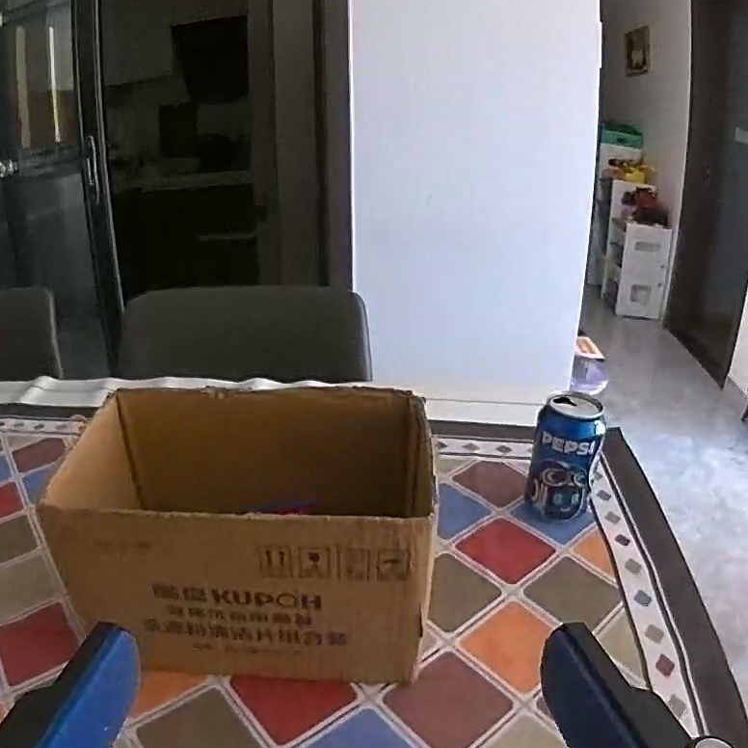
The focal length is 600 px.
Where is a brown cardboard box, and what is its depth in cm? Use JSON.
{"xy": [173, 539], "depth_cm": 31.5}
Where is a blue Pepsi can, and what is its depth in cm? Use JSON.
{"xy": [570, 426], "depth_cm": 47.8}
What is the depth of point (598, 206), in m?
3.374
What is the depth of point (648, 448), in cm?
202.4
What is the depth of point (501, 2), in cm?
103.7
